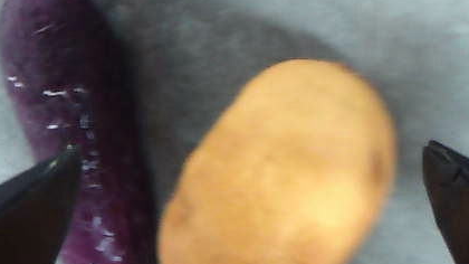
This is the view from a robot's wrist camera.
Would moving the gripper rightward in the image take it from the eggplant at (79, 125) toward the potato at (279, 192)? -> yes
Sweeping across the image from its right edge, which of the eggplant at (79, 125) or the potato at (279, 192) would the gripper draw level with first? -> the potato
